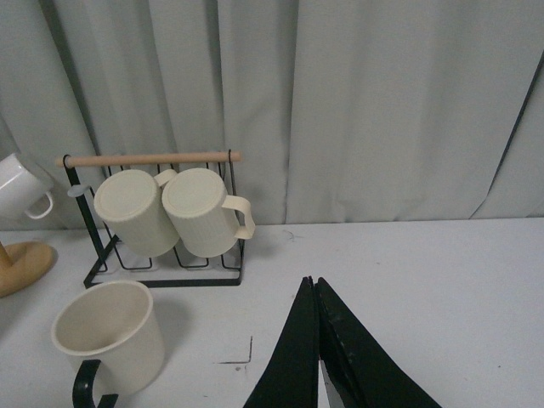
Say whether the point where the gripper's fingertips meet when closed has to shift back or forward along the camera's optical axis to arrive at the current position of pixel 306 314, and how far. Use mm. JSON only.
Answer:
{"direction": "back", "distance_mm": 20}

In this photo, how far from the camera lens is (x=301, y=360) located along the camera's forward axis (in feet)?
0.218

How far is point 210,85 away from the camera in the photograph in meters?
0.433

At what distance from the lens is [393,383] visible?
0.199 ft

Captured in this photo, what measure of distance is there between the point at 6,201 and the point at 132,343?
28.9cm

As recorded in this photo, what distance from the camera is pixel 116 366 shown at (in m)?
0.309

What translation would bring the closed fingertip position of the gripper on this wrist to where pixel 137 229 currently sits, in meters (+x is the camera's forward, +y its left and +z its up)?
(0.292, 0.165, -0.002)

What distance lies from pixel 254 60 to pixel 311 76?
0.074m

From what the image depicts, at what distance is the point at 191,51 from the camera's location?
405mm

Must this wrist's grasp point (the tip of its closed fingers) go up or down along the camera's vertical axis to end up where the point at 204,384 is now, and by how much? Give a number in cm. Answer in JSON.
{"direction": "down", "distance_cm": 16.6}

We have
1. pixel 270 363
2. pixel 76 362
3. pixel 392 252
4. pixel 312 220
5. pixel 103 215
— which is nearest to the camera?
pixel 270 363

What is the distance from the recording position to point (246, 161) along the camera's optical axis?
0.514 meters

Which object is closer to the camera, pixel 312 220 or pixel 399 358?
pixel 399 358

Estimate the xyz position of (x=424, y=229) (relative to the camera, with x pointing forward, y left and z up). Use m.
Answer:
(0.600, -0.271, -0.039)

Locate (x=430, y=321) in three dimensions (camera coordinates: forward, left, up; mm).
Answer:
(428, -201, -145)

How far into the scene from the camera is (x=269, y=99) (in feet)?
1.495

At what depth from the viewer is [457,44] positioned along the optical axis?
421 mm

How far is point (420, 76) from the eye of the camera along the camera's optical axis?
44.4 centimetres

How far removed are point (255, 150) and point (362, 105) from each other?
0.534 ft

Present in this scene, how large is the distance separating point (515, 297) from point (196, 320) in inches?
17.07

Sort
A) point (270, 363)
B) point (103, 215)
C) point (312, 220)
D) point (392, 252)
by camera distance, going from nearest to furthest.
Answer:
point (270, 363) → point (103, 215) → point (392, 252) → point (312, 220)

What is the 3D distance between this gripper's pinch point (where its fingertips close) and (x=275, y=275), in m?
0.413

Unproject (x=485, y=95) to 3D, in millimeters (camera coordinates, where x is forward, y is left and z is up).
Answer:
(459, -292, 154)

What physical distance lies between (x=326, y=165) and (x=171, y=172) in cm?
23.3

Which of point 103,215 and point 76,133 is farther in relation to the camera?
point 76,133

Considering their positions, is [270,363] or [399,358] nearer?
[270,363]

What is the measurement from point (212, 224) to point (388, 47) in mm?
309
